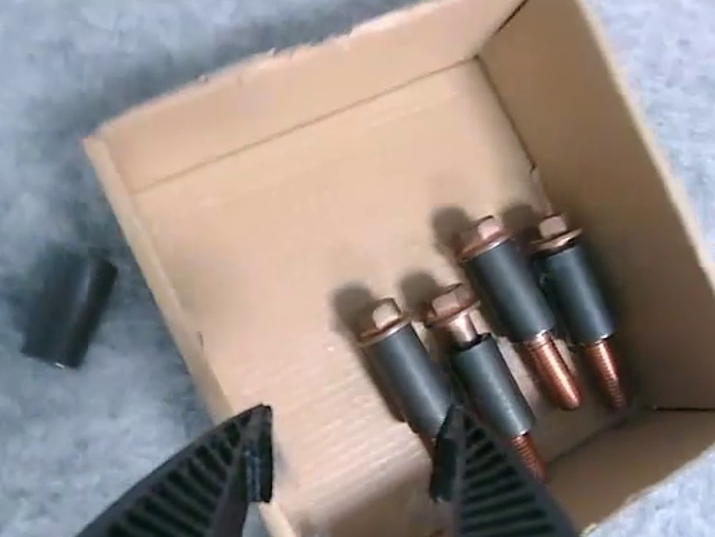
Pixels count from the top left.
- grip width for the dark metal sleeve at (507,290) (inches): 0.8
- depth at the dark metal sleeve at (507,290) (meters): 0.207
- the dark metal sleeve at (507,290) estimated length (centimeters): 3.4
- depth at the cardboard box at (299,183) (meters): 0.213
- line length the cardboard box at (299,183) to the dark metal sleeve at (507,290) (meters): 0.081
